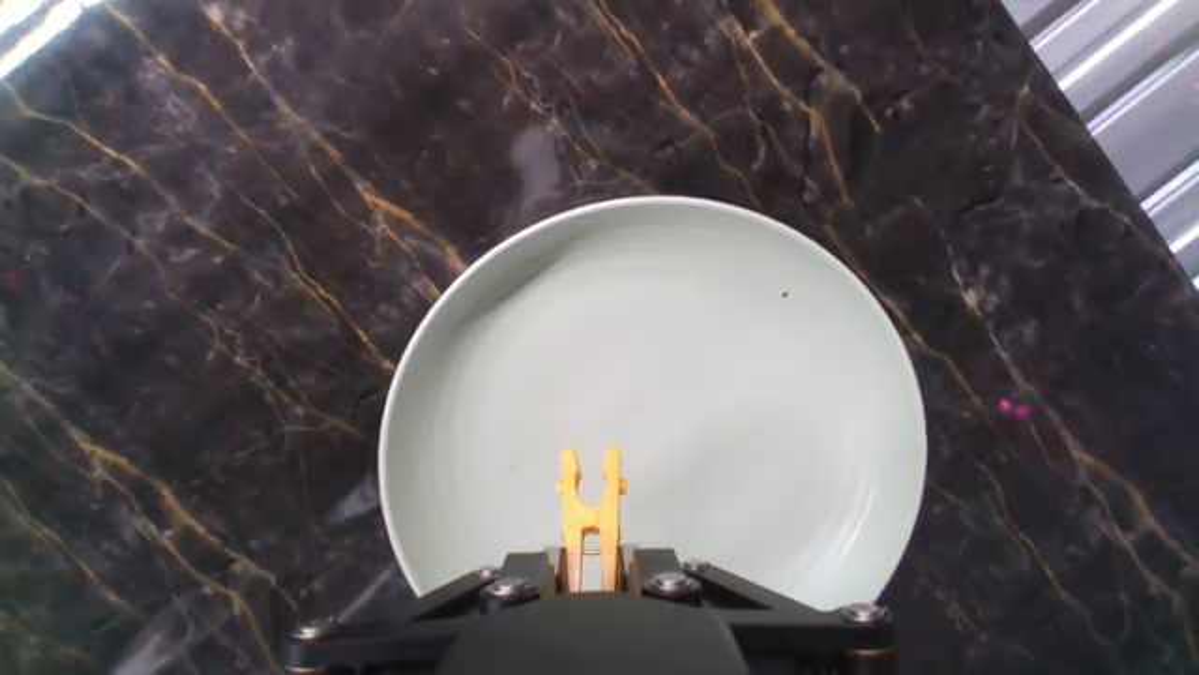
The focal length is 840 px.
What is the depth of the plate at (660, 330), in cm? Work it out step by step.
Physical size ~ 18.8 cm
Opposite edges: (390, 389), (920, 409)
Size in pixels = sqrt((920 - 390)**2 + (409 - 389)**2) = 530 px
Depth = focal length * physical size / size in pixels = 840 * 18.8 / 530 = 29.8 cm
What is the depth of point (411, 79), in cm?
30.2
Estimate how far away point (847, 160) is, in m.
0.314
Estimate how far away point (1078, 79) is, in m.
0.313
